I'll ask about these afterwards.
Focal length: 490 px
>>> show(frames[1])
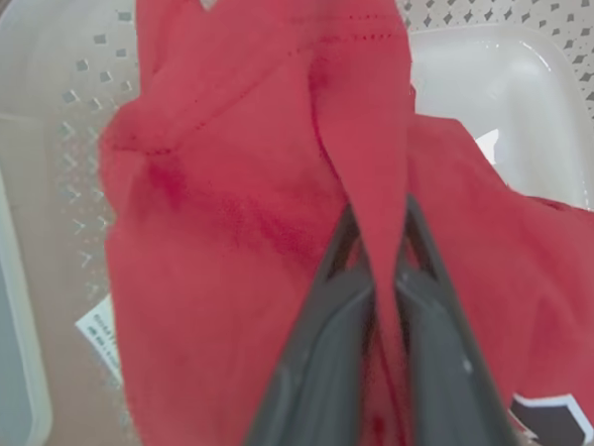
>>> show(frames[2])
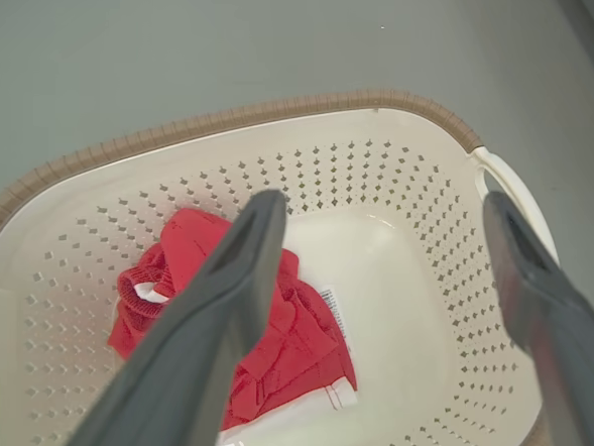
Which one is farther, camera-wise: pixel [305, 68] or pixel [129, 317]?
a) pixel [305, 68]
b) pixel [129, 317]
a
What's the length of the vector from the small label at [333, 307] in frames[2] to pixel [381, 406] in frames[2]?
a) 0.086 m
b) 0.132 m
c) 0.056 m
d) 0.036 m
a
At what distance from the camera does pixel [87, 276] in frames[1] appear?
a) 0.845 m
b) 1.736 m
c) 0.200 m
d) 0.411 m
c
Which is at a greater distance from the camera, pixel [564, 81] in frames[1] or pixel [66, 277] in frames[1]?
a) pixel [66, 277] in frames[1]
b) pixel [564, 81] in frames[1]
b
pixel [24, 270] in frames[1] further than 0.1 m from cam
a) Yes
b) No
a
